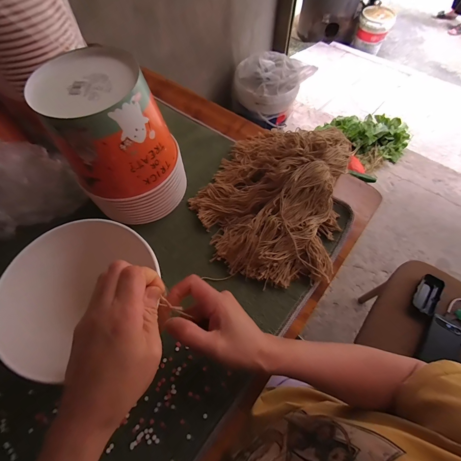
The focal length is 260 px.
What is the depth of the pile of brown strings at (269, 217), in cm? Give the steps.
Opposite edges: (188, 206), (333, 206)
True size ≈ 23.8 cm
Size in the image = 333 - 188 = 145 px
Distance = focal length × true size / size in the image = 260 × 23.8 / 145 = 42.7 cm
